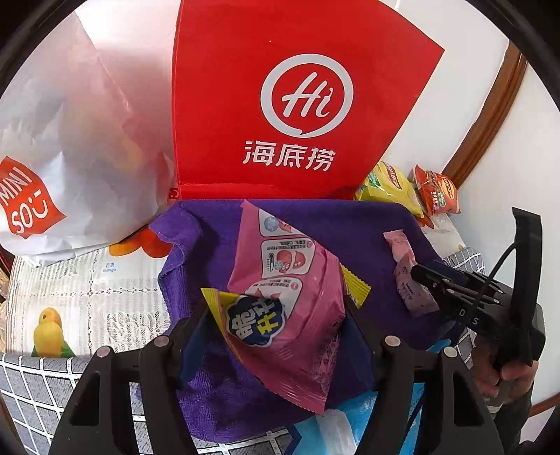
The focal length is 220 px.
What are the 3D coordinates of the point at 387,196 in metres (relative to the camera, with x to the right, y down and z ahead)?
(0.180, -0.076, 0.308)

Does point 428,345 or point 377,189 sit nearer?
point 428,345

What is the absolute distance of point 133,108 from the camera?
14.8 cm

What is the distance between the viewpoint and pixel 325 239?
0.261 metres

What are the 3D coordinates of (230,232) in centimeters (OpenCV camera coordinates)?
(-5.1, -1.2, 23.1)

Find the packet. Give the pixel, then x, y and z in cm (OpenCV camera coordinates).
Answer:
[287,308], at (0.5, 3.0, 9.5)

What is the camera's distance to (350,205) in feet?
0.892

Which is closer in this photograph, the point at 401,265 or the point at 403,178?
the point at 401,265

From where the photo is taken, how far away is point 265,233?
4.20 inches

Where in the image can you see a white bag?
[70,140]

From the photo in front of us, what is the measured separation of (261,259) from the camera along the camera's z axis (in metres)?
0.105

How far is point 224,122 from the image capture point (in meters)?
0.157

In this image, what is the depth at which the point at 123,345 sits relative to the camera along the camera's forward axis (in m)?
0.142

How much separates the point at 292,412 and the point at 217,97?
249mm

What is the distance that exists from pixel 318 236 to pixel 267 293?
176 millimetres

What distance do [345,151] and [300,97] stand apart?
8.2cm

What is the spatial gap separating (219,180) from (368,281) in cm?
20.6

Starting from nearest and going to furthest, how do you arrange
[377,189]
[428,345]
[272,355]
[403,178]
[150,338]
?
[272,355]
[150,338]
[428,345]
[377,189]
[403,178]

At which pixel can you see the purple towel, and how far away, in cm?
[350,224], 28.0 cm

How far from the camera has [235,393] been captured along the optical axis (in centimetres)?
13.2
